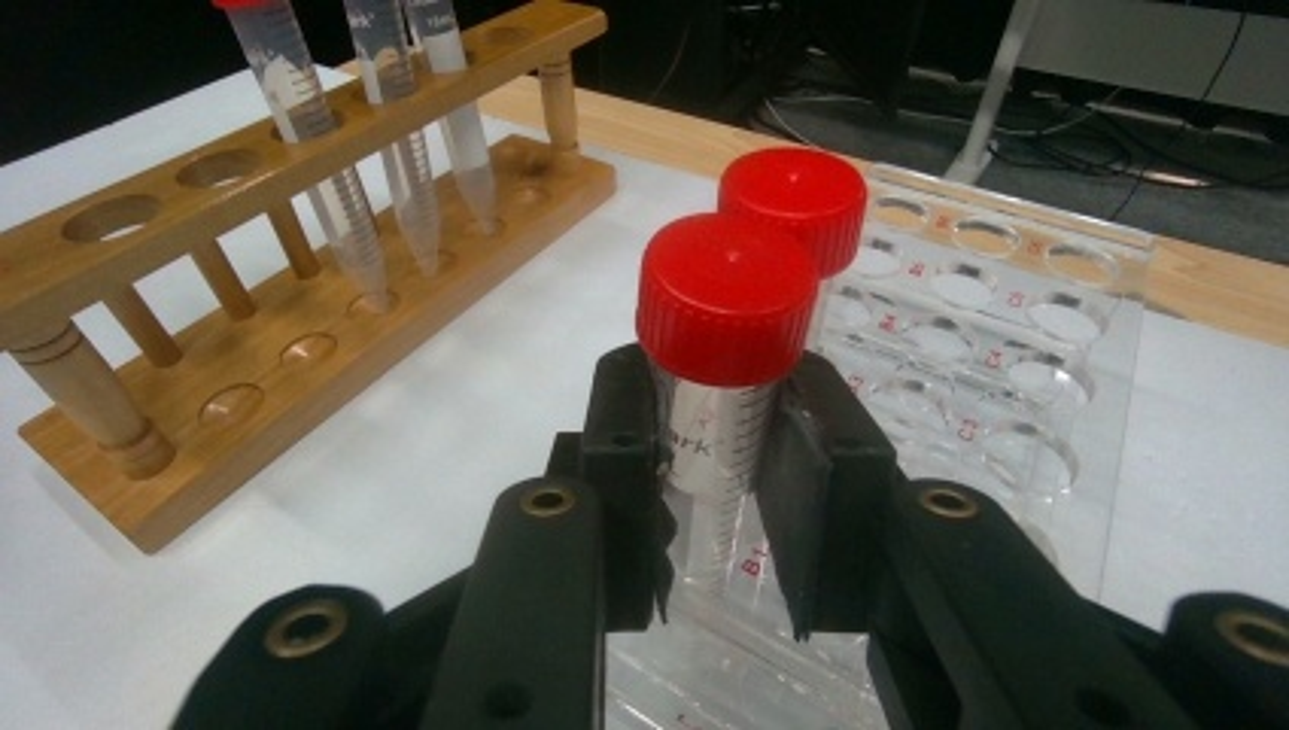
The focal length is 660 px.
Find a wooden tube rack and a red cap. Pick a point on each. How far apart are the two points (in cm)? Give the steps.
Wooden tube rack: at (162, 430), depth ≈ 20.9 cm
Red cap: at (728, 269), depth ≈ 6.3 cm
Difference across the image ≈ 16.4 cm
Depth difference = 20.9 - 6.3 = 14.6 cm
Total distance = sqrt(difference across the image^2 + depth difference^2) = sqrt(16.4^2 + 14.6^2) = 22.0 cm
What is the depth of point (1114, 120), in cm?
168.6
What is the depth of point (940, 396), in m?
0.142
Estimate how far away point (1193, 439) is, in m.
0.218
